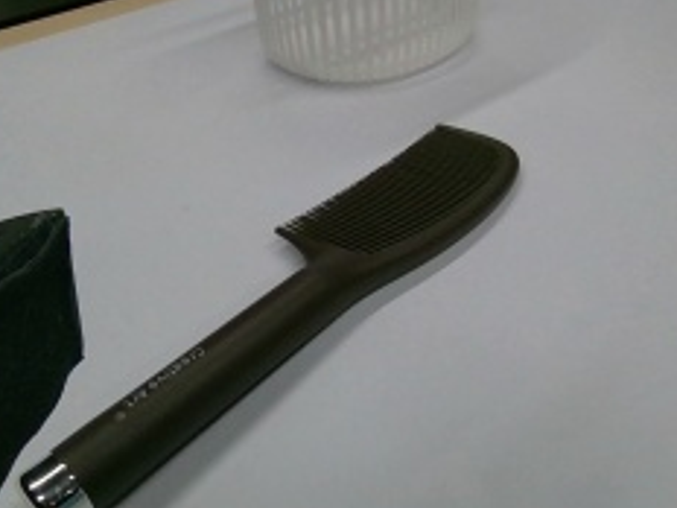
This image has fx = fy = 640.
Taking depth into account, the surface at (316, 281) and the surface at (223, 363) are 41 millimetres apart.
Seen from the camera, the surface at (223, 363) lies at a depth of 174 millimetres.
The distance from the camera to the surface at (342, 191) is 247 millimetres.
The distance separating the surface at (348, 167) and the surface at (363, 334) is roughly 94 millimetres.
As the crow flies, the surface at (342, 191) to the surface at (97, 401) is 116 millimetres.
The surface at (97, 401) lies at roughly 184 millimetres from the camera.
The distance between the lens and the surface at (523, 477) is 161 millimetres.
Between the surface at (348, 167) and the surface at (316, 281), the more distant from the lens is the surface at (348, 167).
